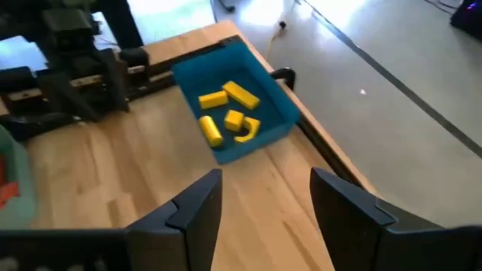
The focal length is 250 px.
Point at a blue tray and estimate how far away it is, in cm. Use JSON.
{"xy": [230, 64], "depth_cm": 61.8}
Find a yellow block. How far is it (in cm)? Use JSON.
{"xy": [239, 94], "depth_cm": 56.4}
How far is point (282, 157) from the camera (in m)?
0.496
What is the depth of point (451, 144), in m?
1.515
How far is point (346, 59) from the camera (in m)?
1.958
